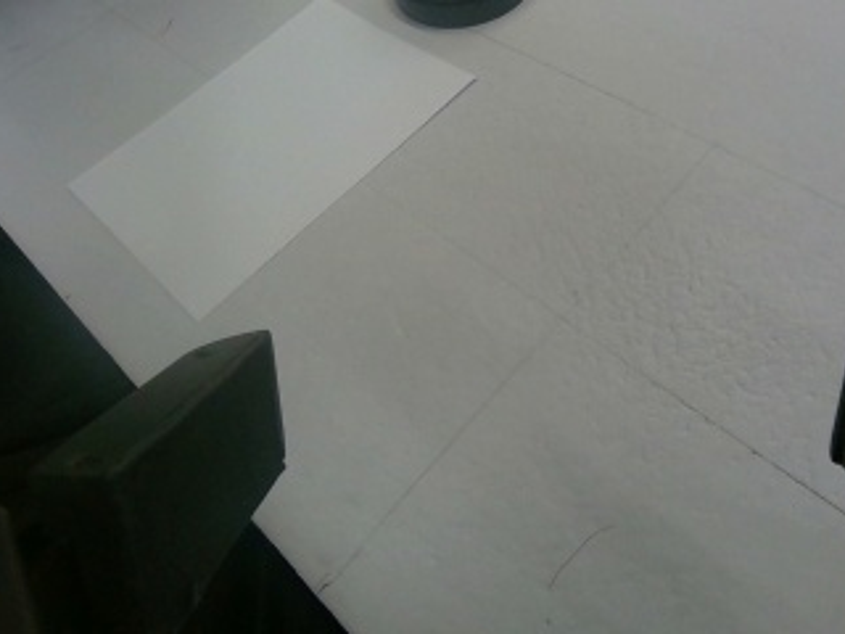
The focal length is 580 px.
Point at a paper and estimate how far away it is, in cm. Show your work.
Position in the image: (217, 183)
Opposite edges: (134, 253), (384, 34)
Size in the image = √((384 − 134)² + (253 − 34)²) = 332 px
Actual size ≈ 14.5 cm
Depth = focal length × actual size ÷ size in the image = 580 × 14.5 ÷ 332 = 25.3 cm
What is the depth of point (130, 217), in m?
0.231
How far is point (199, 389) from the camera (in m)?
0.072
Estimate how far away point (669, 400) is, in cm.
17.1
